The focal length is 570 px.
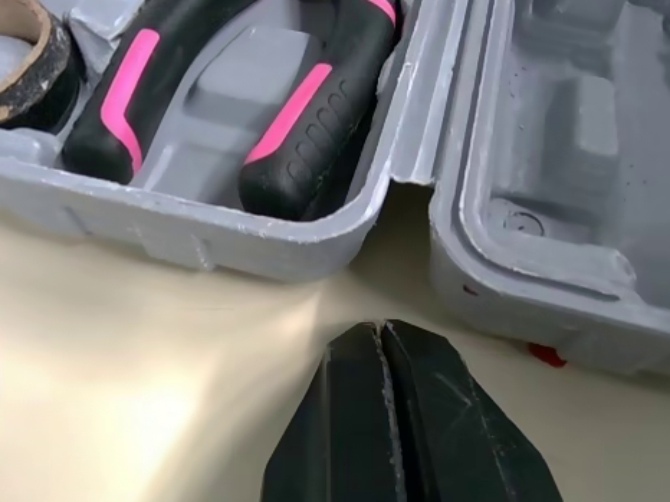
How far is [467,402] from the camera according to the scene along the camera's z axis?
2.76 inches

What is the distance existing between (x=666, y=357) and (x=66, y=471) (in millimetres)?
93

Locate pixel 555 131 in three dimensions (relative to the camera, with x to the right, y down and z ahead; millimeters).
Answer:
(45, -24, 116)

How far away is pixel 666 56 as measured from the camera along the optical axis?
0.132 metres

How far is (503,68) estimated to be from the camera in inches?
4.46

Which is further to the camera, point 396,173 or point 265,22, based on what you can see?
point 265,22

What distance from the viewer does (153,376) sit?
0.092m

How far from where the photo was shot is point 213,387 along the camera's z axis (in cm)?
9.2

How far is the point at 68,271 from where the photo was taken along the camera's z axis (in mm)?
100

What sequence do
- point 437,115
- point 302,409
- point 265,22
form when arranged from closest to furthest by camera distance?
point 302,409 → point 437,115 → point 265,22

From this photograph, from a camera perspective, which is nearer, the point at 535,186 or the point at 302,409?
the point at 302,409

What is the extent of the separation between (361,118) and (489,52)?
0.091 ft

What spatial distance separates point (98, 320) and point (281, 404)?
35 millimetres

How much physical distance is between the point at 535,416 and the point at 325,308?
39 millimetres

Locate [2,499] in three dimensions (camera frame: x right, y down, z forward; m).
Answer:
(-0.050, 0.037, 0.082)

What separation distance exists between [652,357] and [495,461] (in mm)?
40

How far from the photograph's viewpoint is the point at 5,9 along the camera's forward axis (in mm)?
120

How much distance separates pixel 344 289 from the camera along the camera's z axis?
0.101m

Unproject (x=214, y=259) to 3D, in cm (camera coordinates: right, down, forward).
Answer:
(-2.1, 0.2, 9.9)

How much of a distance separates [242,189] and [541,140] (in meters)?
0.060

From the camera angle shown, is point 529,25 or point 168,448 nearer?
point 168,448

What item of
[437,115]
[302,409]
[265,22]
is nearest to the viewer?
[302,409]

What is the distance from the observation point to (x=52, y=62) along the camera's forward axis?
113 mm
